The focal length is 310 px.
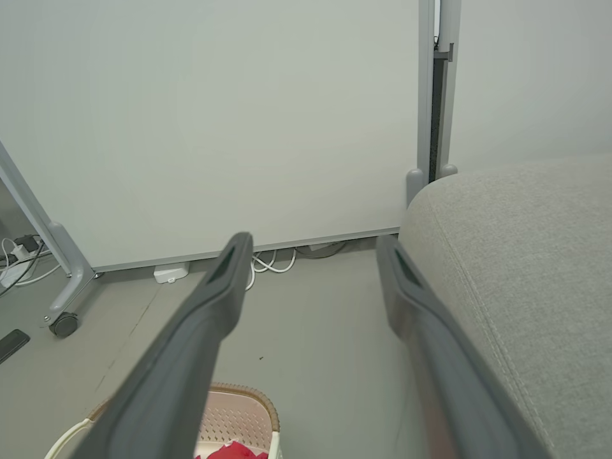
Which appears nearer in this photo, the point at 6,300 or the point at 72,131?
the point at 72,131

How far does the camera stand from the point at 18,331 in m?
0.832

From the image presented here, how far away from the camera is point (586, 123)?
2.096ft

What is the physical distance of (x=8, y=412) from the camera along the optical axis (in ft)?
2.088

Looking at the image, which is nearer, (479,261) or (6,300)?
(479,261)

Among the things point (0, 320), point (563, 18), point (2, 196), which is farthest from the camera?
point (2, 196)

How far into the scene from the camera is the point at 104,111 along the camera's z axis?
660mm

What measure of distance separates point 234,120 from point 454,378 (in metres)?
0.685

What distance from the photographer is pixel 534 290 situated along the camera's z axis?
0.809 ft

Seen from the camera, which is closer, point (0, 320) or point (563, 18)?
point (563, 18)

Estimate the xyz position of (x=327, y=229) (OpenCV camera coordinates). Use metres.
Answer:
(0.057, -0.001, 0.815)

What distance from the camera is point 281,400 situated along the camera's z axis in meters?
0.565

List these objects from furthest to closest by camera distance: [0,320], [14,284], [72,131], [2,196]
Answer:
[2,196] > [14,284] > [0,320] > [72,131]

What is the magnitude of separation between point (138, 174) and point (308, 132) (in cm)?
41.3

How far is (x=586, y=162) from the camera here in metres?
0.392

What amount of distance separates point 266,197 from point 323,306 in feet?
0.975

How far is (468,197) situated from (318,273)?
19.79 inches

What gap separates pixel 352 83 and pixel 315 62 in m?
0.083

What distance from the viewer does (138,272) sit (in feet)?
3.203

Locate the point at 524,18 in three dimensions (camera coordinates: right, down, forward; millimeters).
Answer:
(404, -391, 537)

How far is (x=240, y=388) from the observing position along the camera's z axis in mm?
430

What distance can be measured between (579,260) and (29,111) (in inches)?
38.07

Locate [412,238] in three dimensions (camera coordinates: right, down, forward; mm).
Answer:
(148, 13, 431)
